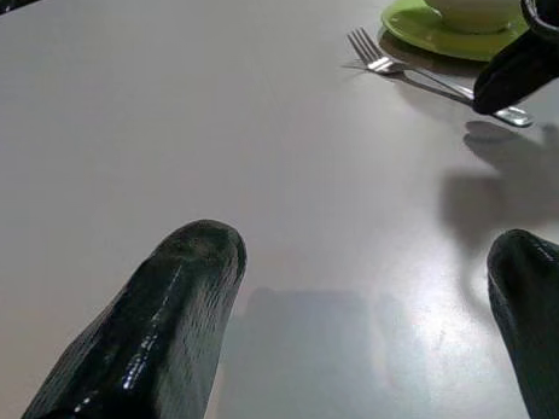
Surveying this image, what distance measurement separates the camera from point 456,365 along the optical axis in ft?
0.67

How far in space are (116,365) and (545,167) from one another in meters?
0.31

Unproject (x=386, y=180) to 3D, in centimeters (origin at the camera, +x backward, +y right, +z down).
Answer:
(-29.9, 6.7, -1.8)

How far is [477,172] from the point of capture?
29.9 centimetres

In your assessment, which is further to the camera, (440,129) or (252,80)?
(252,80)

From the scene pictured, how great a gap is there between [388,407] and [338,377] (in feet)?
0.08

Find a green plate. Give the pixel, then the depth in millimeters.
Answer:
(441,34), 437 millimeters

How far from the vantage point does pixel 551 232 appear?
0.847ft

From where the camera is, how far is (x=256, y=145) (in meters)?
0.34

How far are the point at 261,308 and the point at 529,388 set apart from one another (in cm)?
16.2

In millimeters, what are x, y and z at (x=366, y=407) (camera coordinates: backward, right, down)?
(-194, 35, 79)

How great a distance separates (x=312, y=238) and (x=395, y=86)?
0.585ft

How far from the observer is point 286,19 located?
49.4cm

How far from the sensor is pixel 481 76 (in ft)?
1.06

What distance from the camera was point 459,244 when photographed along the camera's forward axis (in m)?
0.26

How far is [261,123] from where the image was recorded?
0.36 m

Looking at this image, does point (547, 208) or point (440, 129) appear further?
point (440, 129)

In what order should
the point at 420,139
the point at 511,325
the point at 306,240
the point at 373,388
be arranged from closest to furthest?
the point at 511,325 < the point at 373,388 < the point at 306,240 < the point at 420,139
